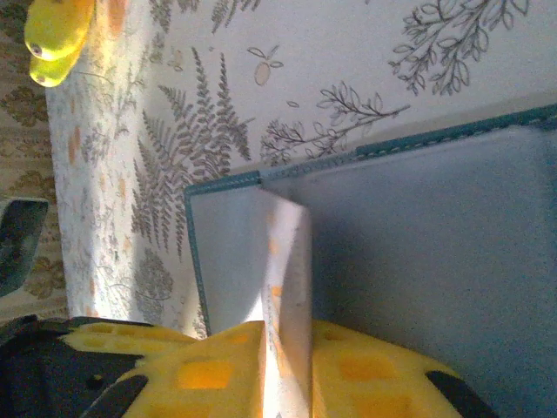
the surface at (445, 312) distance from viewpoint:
7.9 cm.
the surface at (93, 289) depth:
36.4 cm.
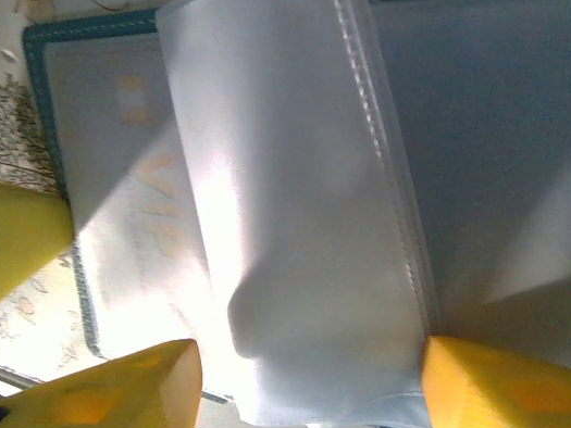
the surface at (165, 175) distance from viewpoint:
11.0 cm.
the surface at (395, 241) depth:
8.2 cm.
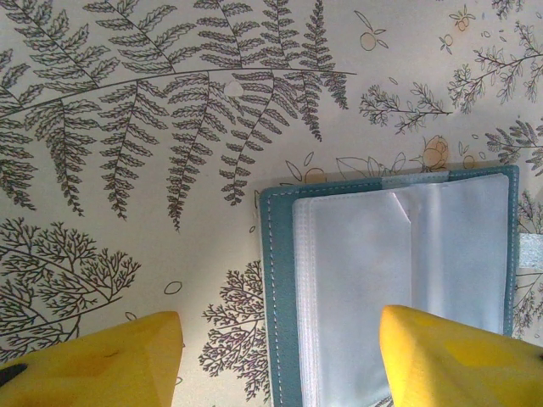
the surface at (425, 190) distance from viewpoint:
14.9 cm.
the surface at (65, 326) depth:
10.4 cm.
